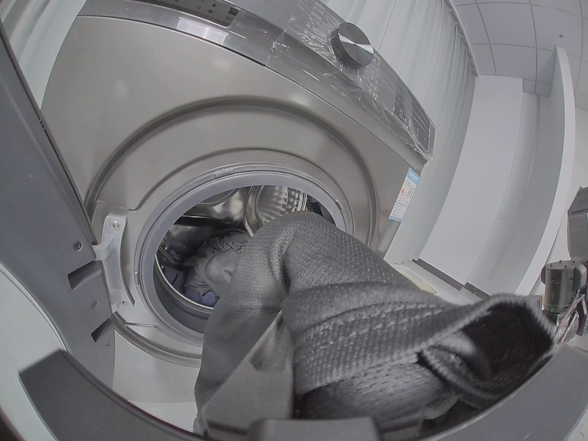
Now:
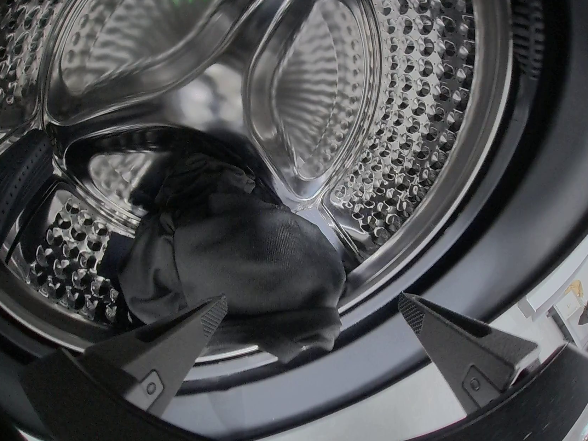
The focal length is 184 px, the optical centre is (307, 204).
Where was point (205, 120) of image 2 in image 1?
[224, 216]
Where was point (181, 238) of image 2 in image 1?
[221, 263]
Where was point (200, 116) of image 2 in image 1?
[222, 214]
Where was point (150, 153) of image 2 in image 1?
[195, 228]
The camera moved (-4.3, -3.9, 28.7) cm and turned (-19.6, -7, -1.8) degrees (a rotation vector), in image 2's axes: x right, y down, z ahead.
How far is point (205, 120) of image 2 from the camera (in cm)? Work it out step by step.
Match in image 1: (224, 216)
Lens distortion: too large to triangulate
Depth: about 18.9 cm
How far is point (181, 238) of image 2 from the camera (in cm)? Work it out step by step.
Match in image 1: (221, 263)
Lens distortion: too large to triangulate
Depth: about 12.8 cm
